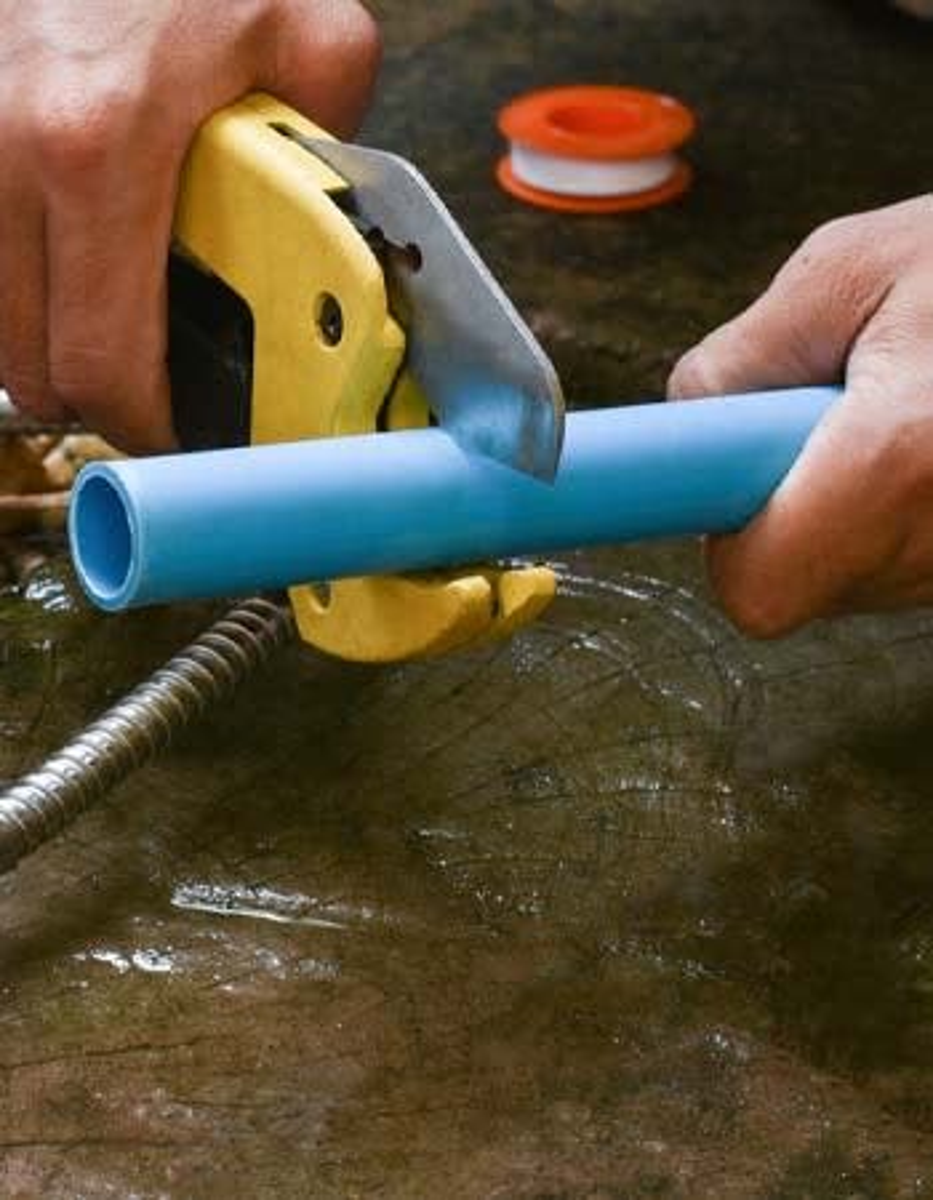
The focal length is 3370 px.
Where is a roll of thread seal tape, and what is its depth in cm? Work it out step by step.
Position in the image: (595, 150)
Endpoints: (510, 150), (689, 137)
Span in the image = sqrt((689 - 510)**2 + (150 - 137)**2) = 179 px
Real span ~ 5.5 cm
Depth = focal length * real span / span in the image = 3370 * 5.5 / 179 = 103.5 cm
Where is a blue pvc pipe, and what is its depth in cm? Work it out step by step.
Position in the image: (422, 497)
Endpoints: (75, 545), (806, 438)
Span in the image = sqrt((806 - 75)**2 + (545 - 438)**2) = 739 px
Real span ~ 12.6 cm
Depth = focal length * real span / span in the image = 3370 * 12.6 / 739 = 57.5 cm
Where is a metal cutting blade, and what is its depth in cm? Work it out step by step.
Position in the image: (454, 316)
Endpoints: (353, 145), (550, 478)
Span in the image = sqrt((550 - 353)**2 + (478 - 145)**2) = 387 px
Real span ~ 6.7 cm
Depth = focal length * real span / span in the image = 3370 * 6.7 / 387 = 58.3 cm
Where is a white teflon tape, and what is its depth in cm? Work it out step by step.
Position in the image: (590, 174)
Endpoints: (513, 169), (673, 177)
Span in the image = sqrt((673 - 513)**2 + (177 - 169)**2) = 160 px
Real span ~ 4.9 cm
Depth = focal length * real span / span in the image = 3370 * 4.9 / 160 = 103.2 cm
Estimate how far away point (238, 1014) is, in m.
0.652
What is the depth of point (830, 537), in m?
0.622
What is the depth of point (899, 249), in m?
0.648
